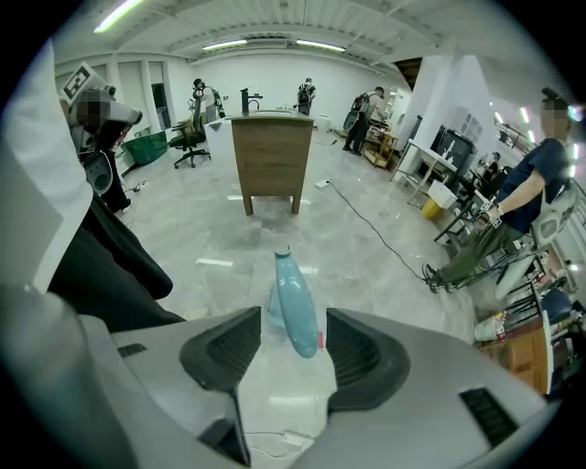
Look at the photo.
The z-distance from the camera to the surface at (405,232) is 1.239 m.
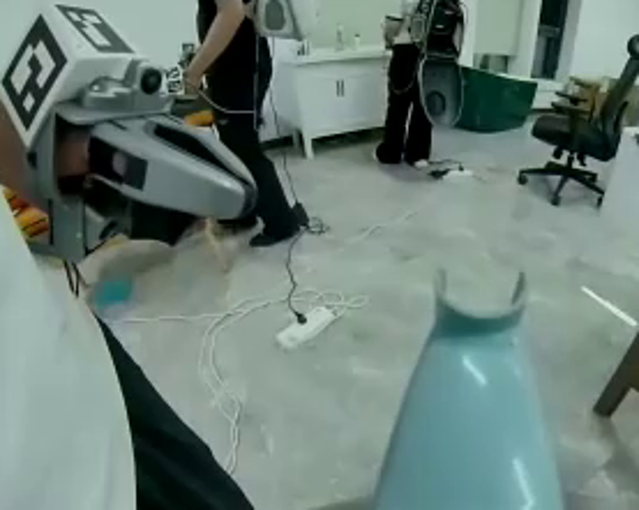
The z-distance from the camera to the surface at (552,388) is 0.878 m.
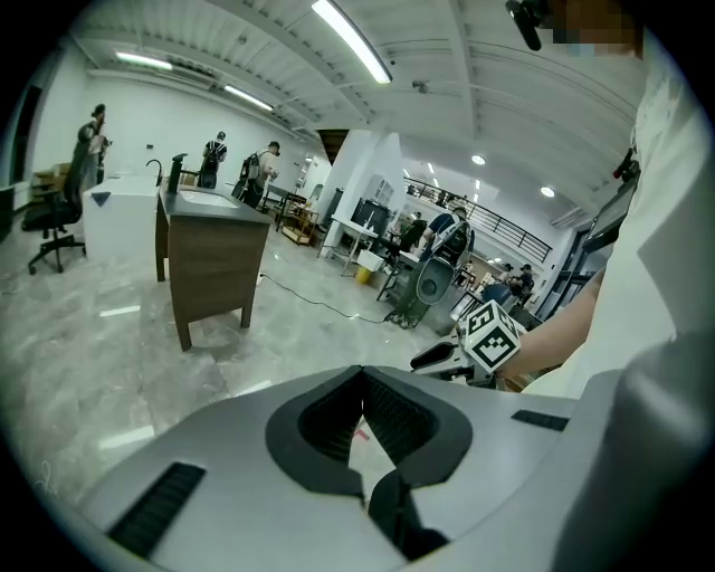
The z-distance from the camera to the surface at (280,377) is 0.848 m.
